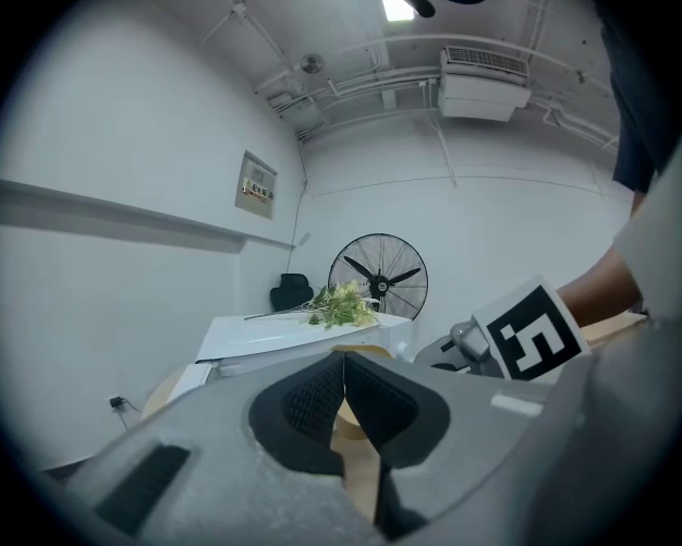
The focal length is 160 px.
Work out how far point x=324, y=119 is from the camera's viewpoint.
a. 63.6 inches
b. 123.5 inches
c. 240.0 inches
a

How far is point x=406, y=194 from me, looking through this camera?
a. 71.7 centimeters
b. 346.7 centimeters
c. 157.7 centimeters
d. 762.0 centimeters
c

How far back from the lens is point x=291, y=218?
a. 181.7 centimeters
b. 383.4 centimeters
a

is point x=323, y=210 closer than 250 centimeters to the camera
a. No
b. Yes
b

